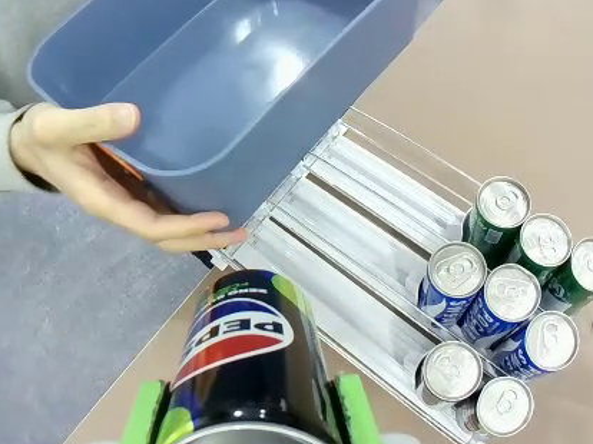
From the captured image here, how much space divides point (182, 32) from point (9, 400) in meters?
1.526

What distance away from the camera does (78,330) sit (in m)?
1.550

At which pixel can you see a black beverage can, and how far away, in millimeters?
[244, 354], 127 millimeters

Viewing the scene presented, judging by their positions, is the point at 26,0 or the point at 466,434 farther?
the point at 466,434

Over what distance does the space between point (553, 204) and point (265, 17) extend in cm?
40.7

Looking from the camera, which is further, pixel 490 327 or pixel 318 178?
pixel 318 178

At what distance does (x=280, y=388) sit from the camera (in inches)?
4.53

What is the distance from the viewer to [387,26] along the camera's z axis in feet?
1.219

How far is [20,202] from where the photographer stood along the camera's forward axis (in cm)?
179.6

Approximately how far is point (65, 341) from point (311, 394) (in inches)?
64.76

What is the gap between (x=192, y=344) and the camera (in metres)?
0.146

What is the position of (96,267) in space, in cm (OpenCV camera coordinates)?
(-66.9, 14.9, 163.8)

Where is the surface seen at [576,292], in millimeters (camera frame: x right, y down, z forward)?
(258, 62, 424)

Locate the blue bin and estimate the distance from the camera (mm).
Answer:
(238, 68), 457 mm

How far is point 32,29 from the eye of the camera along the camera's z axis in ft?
1.378

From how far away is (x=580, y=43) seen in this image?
68.2 cm

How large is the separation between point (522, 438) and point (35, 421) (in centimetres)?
149.5

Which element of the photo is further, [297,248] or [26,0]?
[297,248]

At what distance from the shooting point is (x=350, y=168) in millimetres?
642
